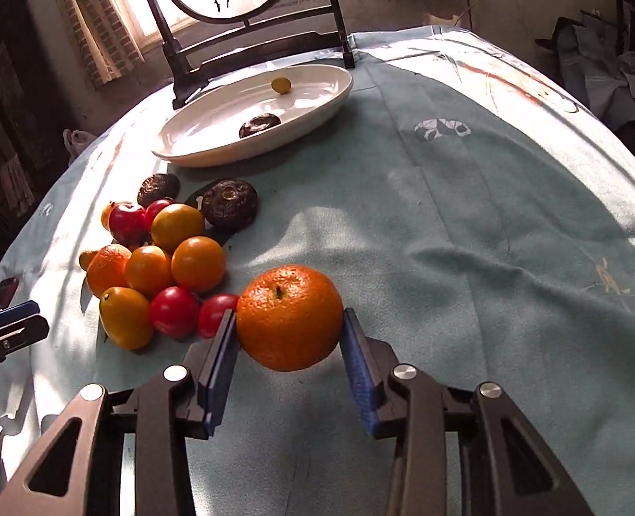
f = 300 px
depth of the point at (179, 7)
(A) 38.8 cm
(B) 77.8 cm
A
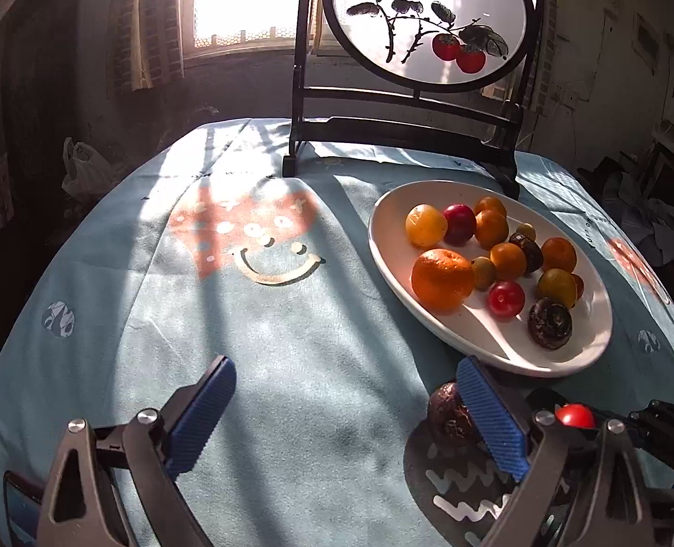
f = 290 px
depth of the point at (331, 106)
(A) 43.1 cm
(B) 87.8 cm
B
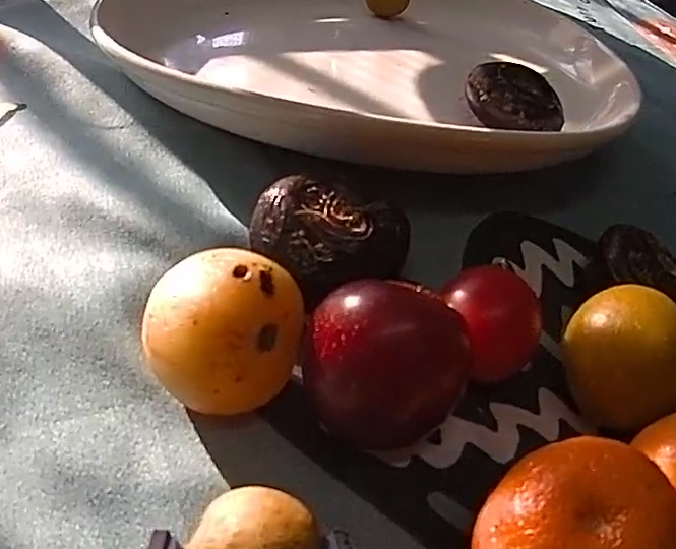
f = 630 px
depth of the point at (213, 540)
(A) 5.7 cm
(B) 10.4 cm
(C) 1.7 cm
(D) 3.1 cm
B
